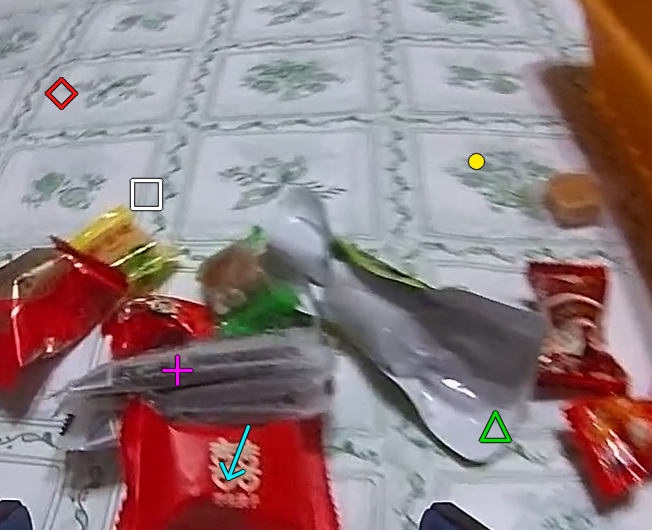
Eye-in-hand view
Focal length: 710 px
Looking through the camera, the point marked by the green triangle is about 21.9 cm away.
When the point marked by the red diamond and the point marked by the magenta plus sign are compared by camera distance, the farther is the point marked by the red diamond.
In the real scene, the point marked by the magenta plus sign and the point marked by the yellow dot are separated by 17.5 cm, point to point.
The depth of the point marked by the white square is 31.1 cm.
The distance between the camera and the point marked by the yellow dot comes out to 31.6 cm.
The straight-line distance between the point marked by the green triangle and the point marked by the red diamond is 29.7 cm.
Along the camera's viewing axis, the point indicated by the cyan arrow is 18.1 cm out.
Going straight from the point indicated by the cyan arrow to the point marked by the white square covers 16.5 cm.
